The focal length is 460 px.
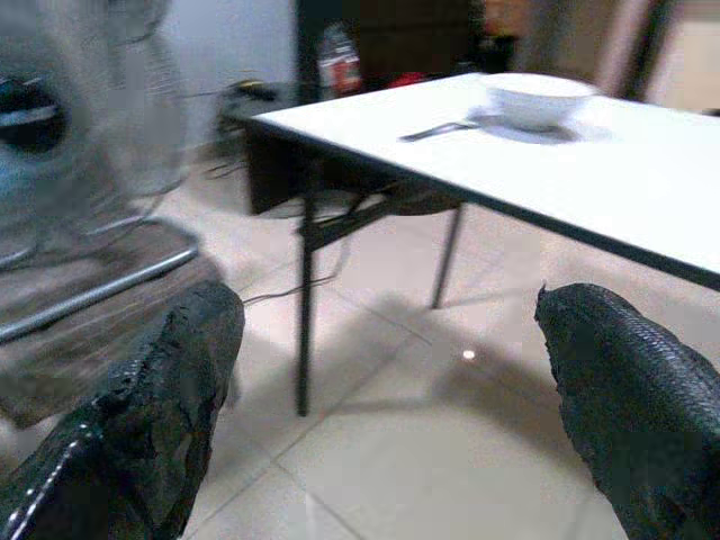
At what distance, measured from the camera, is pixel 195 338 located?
0.249 ft

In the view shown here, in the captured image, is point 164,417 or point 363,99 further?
point 363,99

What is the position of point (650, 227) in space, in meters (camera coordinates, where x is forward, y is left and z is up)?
(0.414, -0.264, 0.036)

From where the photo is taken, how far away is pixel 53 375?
25.62 inches

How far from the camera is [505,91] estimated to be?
0.648 m

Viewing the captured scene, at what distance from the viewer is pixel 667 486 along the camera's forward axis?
0.064 m

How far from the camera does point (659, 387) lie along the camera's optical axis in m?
0.065

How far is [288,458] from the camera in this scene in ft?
3.023

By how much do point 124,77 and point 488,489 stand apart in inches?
36.63

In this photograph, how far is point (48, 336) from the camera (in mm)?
641

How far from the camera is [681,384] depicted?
63mm

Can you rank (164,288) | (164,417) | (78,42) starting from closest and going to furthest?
(164,417) < (78,42) < (164,288)

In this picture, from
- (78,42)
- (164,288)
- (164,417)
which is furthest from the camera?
(164,288)

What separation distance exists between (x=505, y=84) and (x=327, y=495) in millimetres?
782

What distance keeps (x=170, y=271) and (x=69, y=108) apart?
0.932 ft

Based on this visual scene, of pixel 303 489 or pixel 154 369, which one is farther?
pixel 303 489

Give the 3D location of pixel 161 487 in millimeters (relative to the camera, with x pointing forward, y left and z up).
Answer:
(67, 29, -32)

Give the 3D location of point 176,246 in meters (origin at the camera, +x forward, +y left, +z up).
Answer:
(0.819, 0.330, 0.036)

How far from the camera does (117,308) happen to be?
69.5 cm

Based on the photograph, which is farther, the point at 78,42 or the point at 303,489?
the point at 303,489

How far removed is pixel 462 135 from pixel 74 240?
0.616 m

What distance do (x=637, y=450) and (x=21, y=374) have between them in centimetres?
75.6

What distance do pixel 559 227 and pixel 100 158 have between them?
614mm
